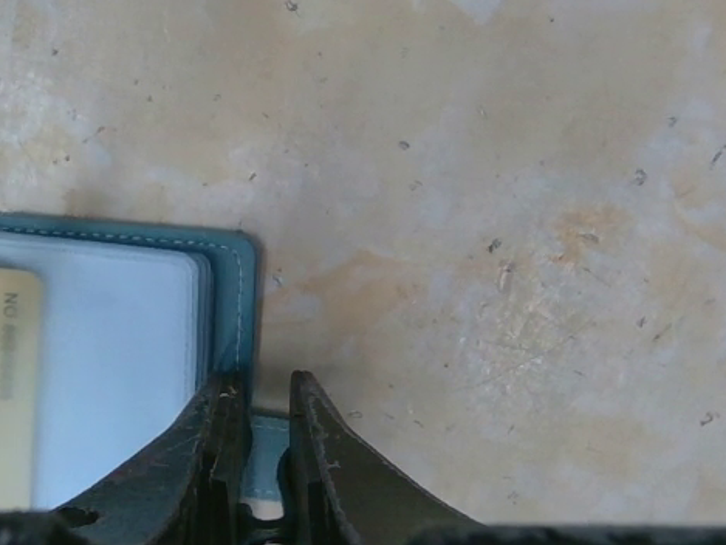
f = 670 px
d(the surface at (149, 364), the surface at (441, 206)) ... 7.1 cm
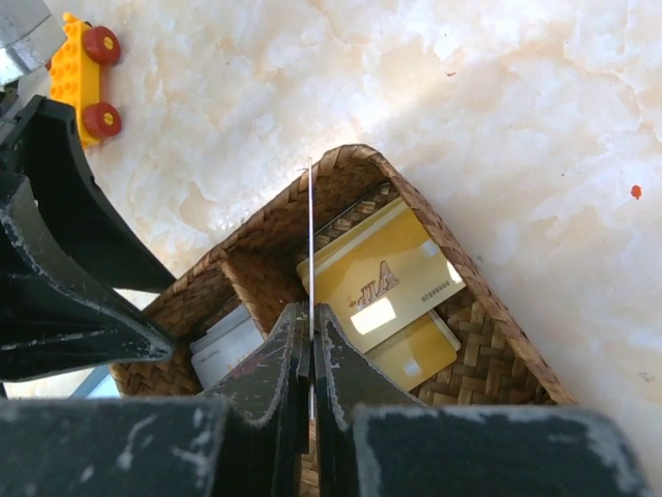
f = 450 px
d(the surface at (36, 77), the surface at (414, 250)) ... 38.8 cm
